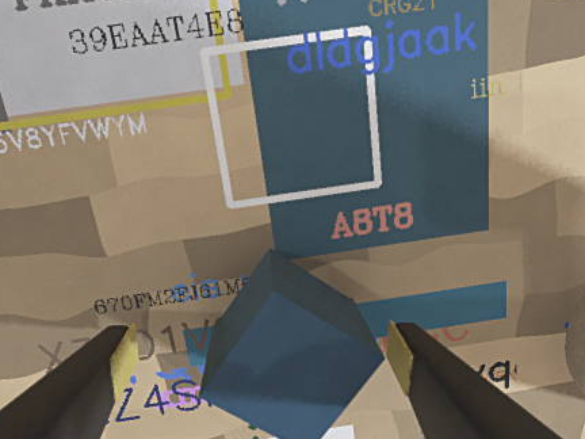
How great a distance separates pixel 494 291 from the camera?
0.450 ft

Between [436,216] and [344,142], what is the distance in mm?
38

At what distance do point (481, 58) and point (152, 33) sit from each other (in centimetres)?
9.3

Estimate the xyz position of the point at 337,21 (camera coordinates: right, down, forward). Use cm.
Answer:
(1.3, -5.5, 11.3)

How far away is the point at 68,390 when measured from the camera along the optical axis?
8.1 cm

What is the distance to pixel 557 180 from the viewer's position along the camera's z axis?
0.130m

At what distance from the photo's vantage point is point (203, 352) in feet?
0.438

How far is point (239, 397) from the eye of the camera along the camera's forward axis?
100 mm

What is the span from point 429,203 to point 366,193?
2.1 cm

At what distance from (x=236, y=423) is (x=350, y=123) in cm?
10.8

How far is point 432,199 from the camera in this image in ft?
0.419

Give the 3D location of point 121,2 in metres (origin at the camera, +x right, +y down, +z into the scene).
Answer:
(-0.045, -0.057, 0.108)

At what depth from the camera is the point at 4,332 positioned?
126 mm

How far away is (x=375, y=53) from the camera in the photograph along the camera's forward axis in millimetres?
116
